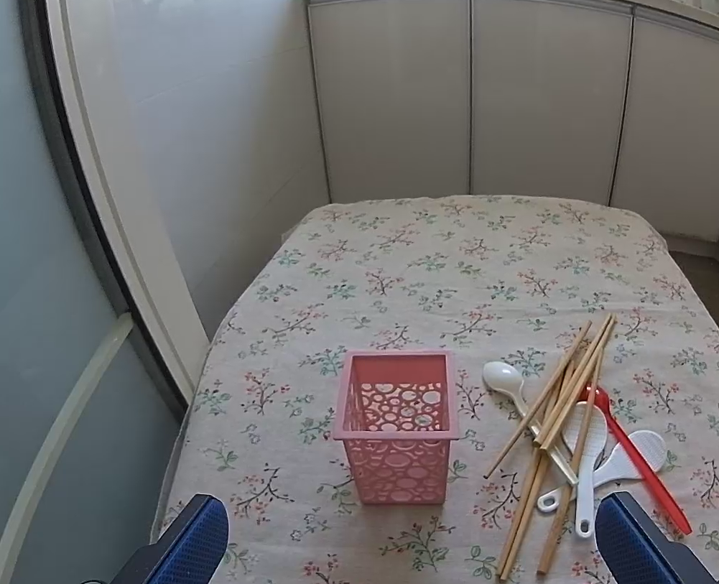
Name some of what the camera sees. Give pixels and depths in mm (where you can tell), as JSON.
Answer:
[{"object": "floral tablecloth", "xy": [447, 268], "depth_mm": 575}, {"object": "red spoon", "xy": [641, 465], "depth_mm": 298}, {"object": "pink perforated holder", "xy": [399, 429]}, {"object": "white spoon", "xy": [503, 379], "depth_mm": 390}]

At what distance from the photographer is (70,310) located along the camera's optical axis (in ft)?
0.962

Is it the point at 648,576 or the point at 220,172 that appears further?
the point at 220,172

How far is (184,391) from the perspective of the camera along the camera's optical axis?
416 mm

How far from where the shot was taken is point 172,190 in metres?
0.585

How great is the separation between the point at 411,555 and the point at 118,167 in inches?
15.06

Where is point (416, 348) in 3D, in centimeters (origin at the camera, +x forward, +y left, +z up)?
(45.8, -6.0, -5.9)

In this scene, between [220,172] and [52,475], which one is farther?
[220,172]

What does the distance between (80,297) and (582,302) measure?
0.531 metres

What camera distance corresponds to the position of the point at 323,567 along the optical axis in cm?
27.7

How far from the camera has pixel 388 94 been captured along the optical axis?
1.068 meters

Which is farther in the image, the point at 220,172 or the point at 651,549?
the point at 220,172

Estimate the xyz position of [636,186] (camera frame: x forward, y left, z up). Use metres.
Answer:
(1.034, -0.747, 0.327)

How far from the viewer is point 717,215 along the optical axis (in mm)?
991

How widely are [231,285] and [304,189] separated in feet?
1.368

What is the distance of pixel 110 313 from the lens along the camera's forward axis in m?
0.342

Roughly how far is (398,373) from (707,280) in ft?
3.981

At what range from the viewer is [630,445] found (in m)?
0.319
